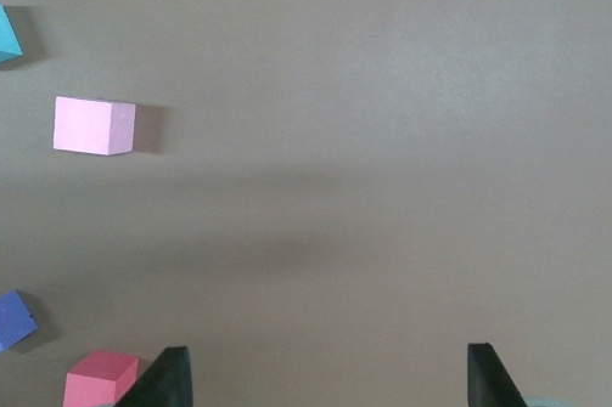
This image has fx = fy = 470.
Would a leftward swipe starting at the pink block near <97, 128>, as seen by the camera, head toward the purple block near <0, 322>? yes
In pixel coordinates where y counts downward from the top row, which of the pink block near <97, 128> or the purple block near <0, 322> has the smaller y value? the pink block
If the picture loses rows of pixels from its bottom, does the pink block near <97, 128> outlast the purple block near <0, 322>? yes
